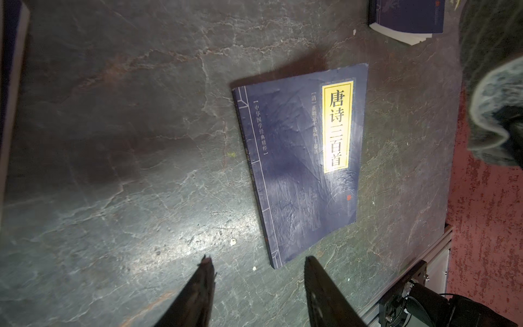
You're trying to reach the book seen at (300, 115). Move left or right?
Right
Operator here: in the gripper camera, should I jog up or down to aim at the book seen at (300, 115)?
Up
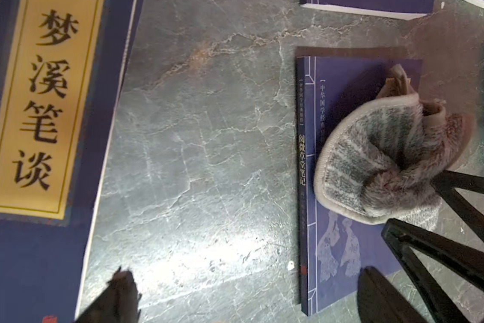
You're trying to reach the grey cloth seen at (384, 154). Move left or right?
Right
